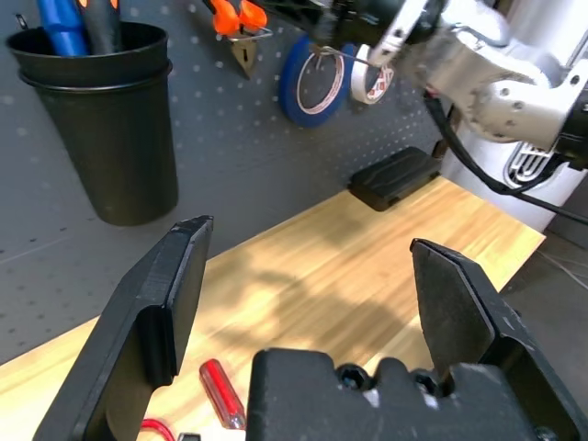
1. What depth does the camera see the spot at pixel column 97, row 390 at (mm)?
60 mm
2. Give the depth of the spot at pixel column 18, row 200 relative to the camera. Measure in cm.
28.2 cm
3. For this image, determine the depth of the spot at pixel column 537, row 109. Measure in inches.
9.0 in
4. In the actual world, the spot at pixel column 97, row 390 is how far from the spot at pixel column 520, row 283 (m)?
1.639 m
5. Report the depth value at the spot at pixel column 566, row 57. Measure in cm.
73.6 cm
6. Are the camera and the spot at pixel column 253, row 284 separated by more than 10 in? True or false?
True
